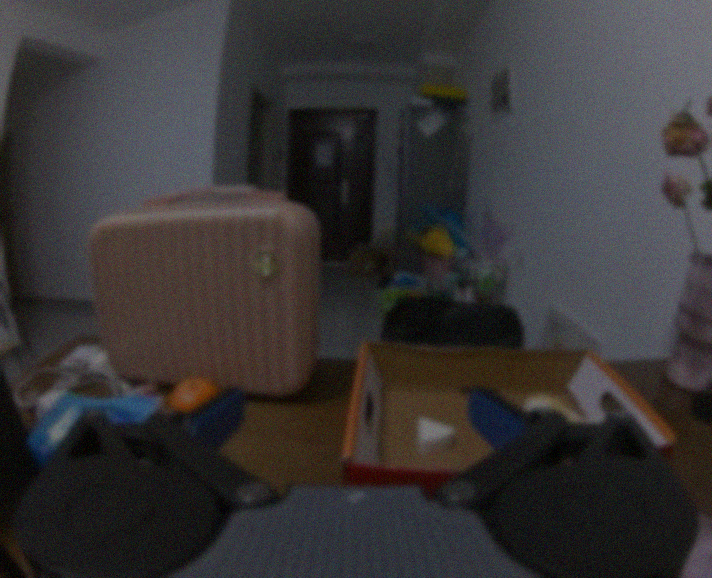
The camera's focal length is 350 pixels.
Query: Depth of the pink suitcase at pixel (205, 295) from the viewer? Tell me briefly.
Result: About 1.2 feet from the camera.
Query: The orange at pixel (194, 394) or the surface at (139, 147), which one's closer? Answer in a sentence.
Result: The orange at pixel (194, 394) is the nearer one.
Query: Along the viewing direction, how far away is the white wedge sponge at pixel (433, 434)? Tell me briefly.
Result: Close to 1.1 feet.
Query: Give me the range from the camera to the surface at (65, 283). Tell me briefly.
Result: Approximately 8.5 feet.
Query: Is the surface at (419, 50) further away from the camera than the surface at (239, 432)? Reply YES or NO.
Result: YES.
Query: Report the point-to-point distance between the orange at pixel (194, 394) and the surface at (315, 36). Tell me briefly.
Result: About 12.7 feet, straight-line.
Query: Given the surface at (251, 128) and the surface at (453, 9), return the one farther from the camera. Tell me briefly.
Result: Farther: the surface at (251, 128)
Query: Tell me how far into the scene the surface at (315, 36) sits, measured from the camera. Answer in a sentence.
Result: It's about 9.9 feet away.
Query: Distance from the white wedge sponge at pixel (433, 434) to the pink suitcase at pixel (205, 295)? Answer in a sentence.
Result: I'd say 1.0 feet.
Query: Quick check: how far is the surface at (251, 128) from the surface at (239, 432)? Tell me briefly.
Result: Straight line: 11.9 feet.
